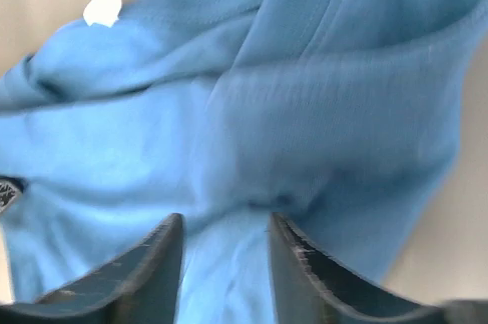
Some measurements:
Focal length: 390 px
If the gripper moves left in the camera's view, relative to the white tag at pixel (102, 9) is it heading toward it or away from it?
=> toward it
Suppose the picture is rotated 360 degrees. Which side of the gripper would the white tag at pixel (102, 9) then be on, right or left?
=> left
